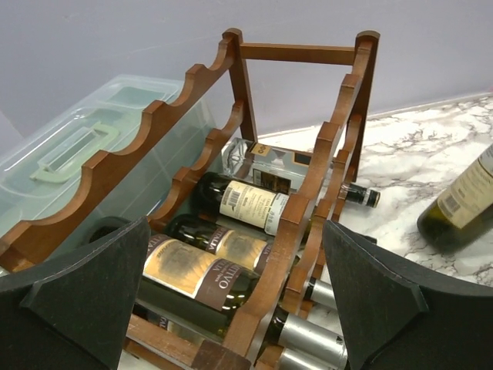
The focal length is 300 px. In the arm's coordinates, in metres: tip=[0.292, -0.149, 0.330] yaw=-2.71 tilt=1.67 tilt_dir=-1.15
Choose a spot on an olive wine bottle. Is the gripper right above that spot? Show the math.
Olive wine bottle: at (197, 287)
Going straight down, the gripper lands at: (251, 294)
Error right in the image ≈ -0.055 m
Error up in the image ≈ 0.038 m
Image right, in the arm's axes = (cos(yaw), sin(yaw)) = (cos(-2.71), sin(-2.71)) = (-0.908, -0.418)
Image up, in the arm's axes = (-sin(yaw), cos(yaw)) = (0.418, -0.908)
Move = error right × image right + error up × image up = -0.055 × (-0.908, -0.418) + 0.038 × (0.418, -0.908) = (0.066, -0.012) m
New position = tip + move = (0.292, -0.149) + (0.066, -0.012) = (0.358, -0.161) m
Length of the move = √(0.066² + (-0.012)²) = 0.067 m
Lined up (within 0.02 m)? 0.067 ≥ 0.02, so no
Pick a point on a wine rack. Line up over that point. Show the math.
Wine rack: at (23, 250)
Going straight down, the gripper lands at: (251, 294)
Error right in the image ≈ -0.187 m
Error up in the image ≈ 0.046 m
Image right, in the arm's axes = (cos(yaw), sin(yaw)) = (cos(-2.71), sin(-2.71)) = (-0.908, -0.418)
Image up, in the arm's axes = (-sin(yaw), cos(yaw)) = (0.418, -0.908)
Move = error right × image right + error up × image up = -0.187 × (-0.908, -0.418) + 0.046 × (0.418, -0.908) = (0.189, 0.036) m
New position = tip + move = (0.292, -0.149) + (0.189, 0.036) = (0.481, -0.113) m
Length of the move = √(0.189² + 0.036²) = 0.192 m
Already lined up (within 0.02 m)? 0.192 ≥ 0.02, so no
